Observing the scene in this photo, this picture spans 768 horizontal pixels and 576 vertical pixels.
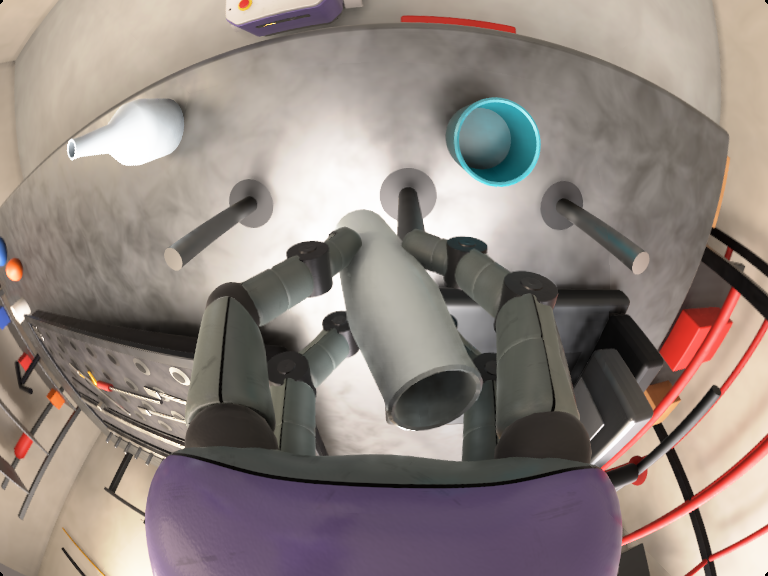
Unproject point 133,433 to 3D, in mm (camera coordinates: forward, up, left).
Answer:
(681, -541, 932)

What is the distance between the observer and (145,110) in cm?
18.4

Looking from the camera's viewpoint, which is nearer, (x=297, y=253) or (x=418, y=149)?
(x=297, y=253)

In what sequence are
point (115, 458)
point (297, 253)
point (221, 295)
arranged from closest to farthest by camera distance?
point (221, 295)
point (297, 253)
point (115, 458)

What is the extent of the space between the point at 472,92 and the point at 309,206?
21.1cm

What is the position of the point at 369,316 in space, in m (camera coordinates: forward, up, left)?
(0.085, -0.009, 0.004)

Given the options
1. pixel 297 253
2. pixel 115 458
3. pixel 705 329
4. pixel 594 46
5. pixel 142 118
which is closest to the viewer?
pixel 297 253

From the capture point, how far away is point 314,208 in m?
0.304

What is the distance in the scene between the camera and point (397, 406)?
0.076 m

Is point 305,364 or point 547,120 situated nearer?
point 305,364

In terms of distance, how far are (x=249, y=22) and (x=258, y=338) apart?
38.18 inches

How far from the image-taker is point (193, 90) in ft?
0.739

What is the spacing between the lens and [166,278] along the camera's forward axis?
368mm

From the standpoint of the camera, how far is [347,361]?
42.9 cm

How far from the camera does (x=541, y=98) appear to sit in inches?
8.68

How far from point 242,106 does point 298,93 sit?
2.61 inches

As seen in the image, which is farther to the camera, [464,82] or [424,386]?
[464,82]

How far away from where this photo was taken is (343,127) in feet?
0.839

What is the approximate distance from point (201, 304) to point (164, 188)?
18.8cm

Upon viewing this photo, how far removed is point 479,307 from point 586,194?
19.2 centimetres

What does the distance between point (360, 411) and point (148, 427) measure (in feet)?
2.220

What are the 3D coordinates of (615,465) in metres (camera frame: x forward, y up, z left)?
(1.463, -1.431, -1.866)

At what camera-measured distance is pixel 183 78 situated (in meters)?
0.215
